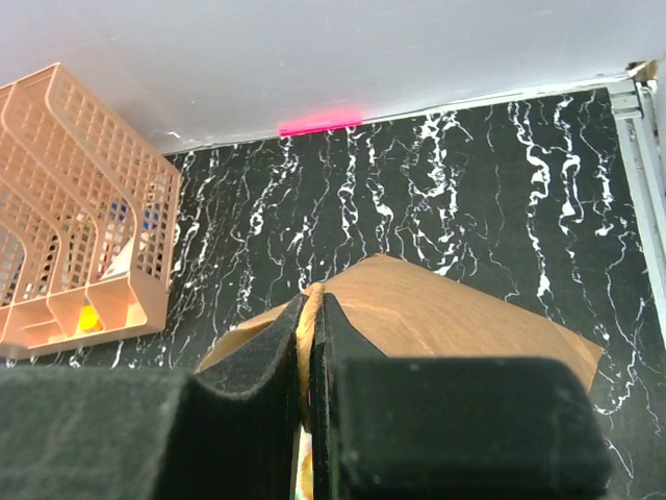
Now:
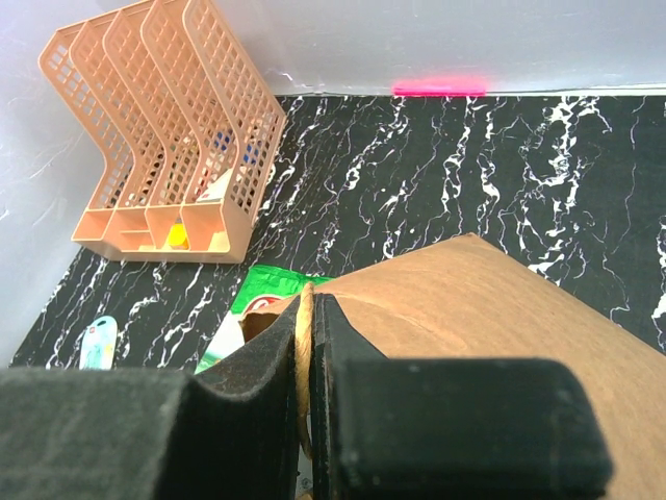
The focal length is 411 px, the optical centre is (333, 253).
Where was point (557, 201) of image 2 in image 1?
[442, 209]
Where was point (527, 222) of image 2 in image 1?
[421, 233]
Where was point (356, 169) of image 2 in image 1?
[258, 213]
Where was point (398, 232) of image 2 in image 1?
[309, 267]
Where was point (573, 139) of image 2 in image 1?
[444, 151]
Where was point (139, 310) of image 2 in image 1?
hidden
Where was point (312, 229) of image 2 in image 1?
[228, 281]
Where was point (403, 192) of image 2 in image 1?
[306, 227]
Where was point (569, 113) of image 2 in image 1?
[436, 128]
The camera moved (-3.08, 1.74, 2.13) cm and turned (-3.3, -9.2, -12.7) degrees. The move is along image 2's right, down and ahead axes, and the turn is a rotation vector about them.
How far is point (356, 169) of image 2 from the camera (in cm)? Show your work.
In image 1: (258, 213)
Lens distortion: small
Without the rotation = (258, 213) rotated by (3.3, 9.2, 12.7) degrees = (337, 182)
Shift in x = 337 − 356 = -19 px
Pixels from centre = 337 − 333 = 4 px
Depth = (focal length × move right − pixels from centre × move ahead) / shift = (411 × (-3.08) − 4 × 2.13) / (-19) = (-1265.88 − 8.52) / (-19) = -1274.4 / (-19) = 67.1 cm
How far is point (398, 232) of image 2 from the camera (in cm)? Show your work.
In image 1: (309, 267)
Lens distortion: small
Without the rotation = (309, 267) rotated by (3.3, 9.2, 12.7) degrees = (375, 245)
Shift in x = 375 − 398 = -23 px
Pixels from centre = 375 − 333 = 42 px
Depth = (focal length × move right − pixels from centre × move ahead) / shift = (411 × (-3.08) − 42 × 2.13) / (-23) = (-1265.88 − 89.46) / (-23) = -1355.34 / (-23) = 58.9 cm
